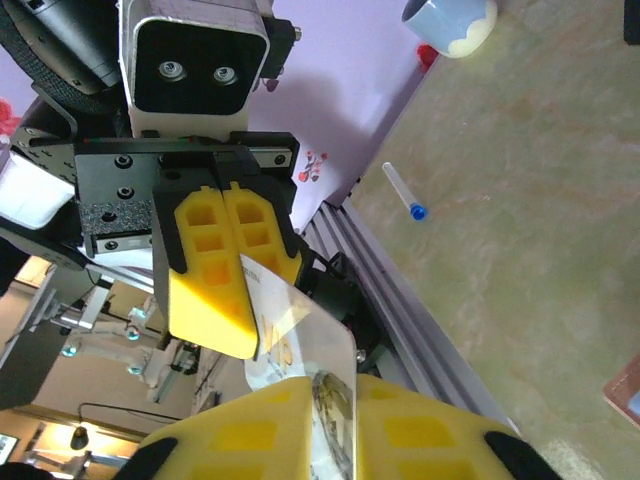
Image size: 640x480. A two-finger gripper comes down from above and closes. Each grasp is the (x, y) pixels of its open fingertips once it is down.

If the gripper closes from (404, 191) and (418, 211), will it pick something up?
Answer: No

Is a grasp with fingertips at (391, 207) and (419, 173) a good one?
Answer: Yes

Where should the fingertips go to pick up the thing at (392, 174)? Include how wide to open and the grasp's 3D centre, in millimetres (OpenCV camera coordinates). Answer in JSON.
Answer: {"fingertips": [[395, 198], [410, 178]], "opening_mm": 31, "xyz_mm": [104, -68, 506]}

